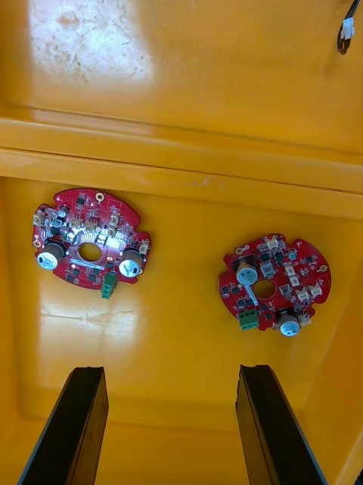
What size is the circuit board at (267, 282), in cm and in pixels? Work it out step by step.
Real size ≈ 9.1 cm
Endpoints: (218, 282), (330, 282)
Size in the image = 330 - 218 = 112 px
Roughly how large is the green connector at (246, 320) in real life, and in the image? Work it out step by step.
Real size ≈ 1.7 cm
Endpoints: (239, 322), (258, 317)
Size in the image = sqrt((258 - 239)^2 + (322 - 317)^2) = 20 px
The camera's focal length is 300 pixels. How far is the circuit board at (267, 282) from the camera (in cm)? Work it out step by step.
Depth = focal length * real size / size in the image = 300 * 9.1 / 112 = 24.4 cm
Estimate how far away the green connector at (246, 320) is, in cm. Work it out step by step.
Depth = focal length * real size / size in the image = 300 * 1.7 / 20 = 25.5 cm
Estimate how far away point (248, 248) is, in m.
0.240
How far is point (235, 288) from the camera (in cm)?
25.5
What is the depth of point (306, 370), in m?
0.296
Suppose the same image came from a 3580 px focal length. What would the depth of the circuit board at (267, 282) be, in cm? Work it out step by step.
Depth = focal length * real size / size in the image = 3580 * 9.1 / 112 = 290.9 cm
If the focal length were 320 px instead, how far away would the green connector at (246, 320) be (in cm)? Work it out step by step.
Depth = focal length * real size / size in the image = 320 * 1.7 / 20 = 27.2 cm
